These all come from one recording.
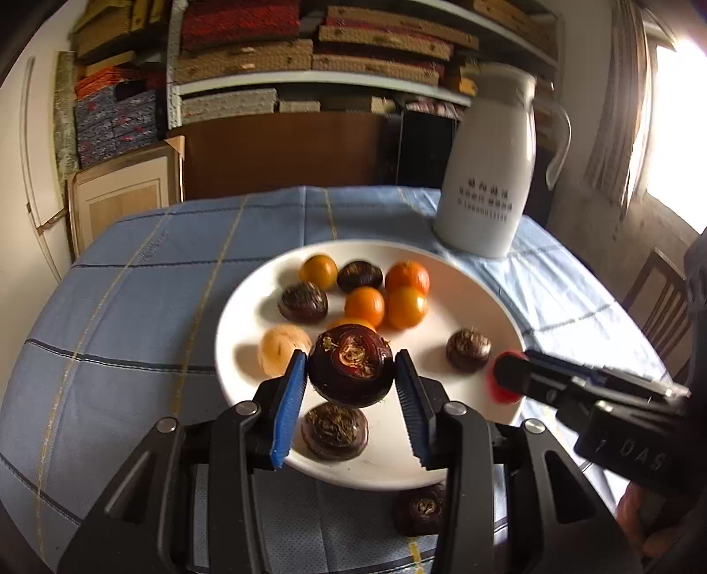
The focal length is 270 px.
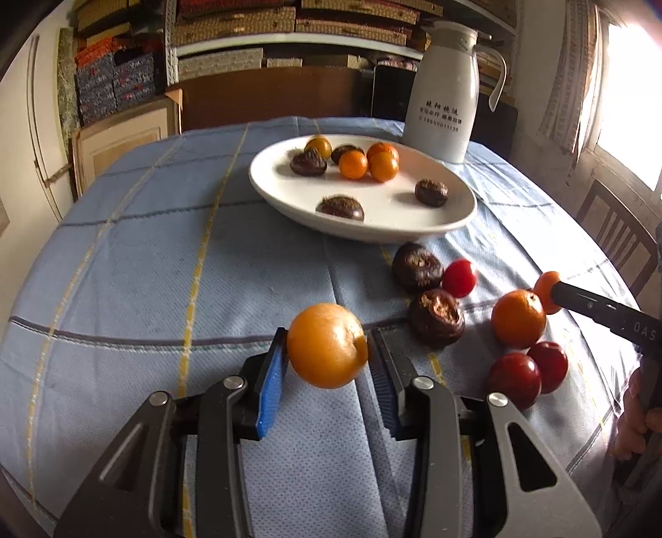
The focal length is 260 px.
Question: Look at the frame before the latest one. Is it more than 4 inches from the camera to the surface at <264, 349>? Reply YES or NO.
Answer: YES

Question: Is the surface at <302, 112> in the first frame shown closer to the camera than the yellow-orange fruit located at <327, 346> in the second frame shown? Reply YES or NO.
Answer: NO

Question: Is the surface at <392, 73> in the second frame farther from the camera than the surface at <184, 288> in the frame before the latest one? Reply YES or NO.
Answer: YES

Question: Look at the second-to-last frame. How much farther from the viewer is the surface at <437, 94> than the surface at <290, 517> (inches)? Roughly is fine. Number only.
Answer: 31

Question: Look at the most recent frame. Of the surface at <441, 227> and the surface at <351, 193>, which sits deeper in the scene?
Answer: surface at <351, 193>

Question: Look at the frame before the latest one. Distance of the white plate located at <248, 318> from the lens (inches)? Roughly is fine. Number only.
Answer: 9

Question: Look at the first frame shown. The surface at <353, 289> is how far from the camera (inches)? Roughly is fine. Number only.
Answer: 11

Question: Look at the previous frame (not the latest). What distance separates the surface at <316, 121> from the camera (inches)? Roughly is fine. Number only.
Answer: 36

